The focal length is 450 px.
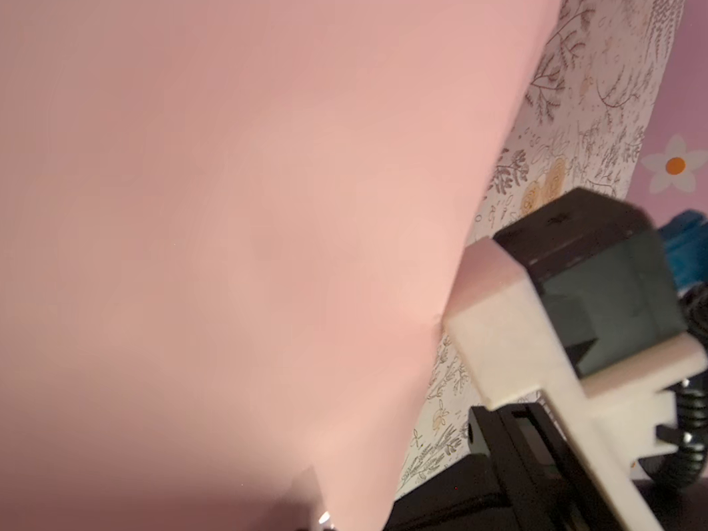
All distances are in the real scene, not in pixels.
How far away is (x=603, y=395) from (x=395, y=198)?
6.4 centimetres

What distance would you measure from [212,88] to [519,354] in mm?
81

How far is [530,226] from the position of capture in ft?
0.336

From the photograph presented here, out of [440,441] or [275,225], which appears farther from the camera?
[440,441]

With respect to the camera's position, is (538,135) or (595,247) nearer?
(595,247)

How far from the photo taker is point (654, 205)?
598mm

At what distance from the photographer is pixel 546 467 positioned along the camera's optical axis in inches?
5.71

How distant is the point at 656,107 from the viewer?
579 millimetres

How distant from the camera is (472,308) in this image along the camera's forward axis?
0.314 feet

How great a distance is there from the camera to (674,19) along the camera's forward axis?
483 millimetres

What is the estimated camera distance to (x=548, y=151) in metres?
0.337

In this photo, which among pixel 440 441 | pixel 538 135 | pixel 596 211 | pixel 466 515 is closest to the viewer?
pixel 596 211

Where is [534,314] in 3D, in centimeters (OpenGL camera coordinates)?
(3.7, -1.0, -9.5)

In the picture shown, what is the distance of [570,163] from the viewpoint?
382 millimetres

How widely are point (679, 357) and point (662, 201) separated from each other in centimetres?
58.8

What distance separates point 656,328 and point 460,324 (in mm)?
41

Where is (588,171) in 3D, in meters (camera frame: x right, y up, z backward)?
(0.206, 0.076, -0.424)

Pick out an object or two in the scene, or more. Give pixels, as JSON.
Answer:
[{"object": "pink paper", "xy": [110, 223]}]
